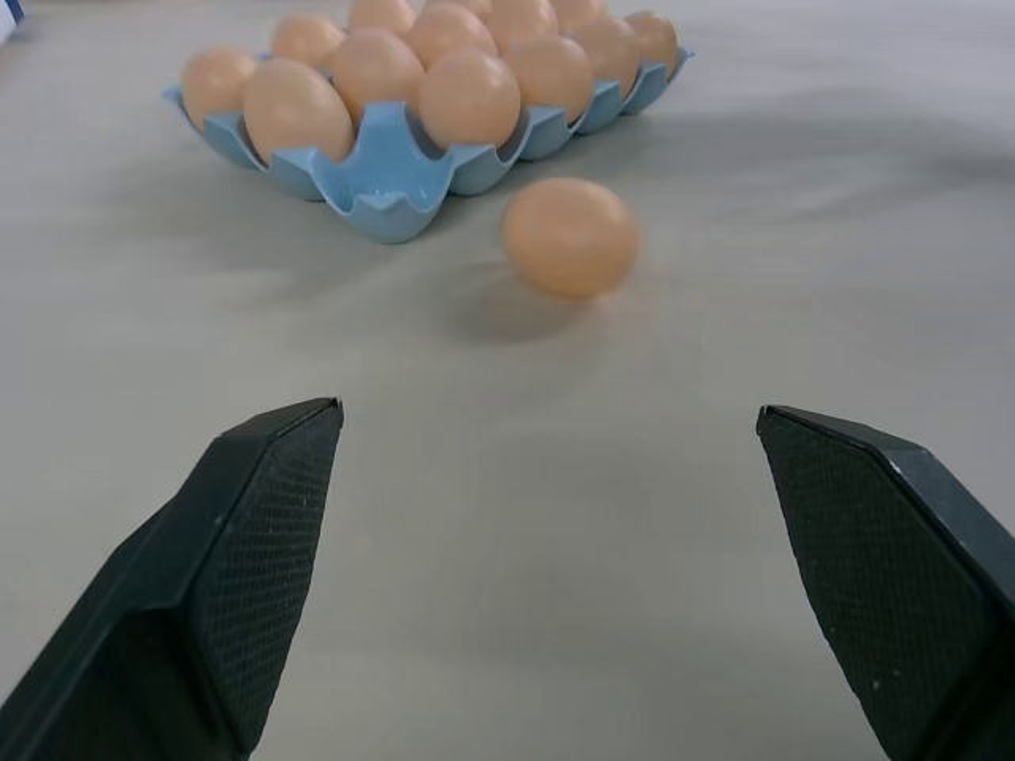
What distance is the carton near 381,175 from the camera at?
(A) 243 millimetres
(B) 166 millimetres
(A)
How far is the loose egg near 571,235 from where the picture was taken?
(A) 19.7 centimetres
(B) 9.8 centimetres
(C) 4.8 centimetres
(A)
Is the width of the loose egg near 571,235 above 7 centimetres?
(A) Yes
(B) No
(B)
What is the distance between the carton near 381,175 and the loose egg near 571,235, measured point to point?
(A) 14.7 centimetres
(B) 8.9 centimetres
(B)
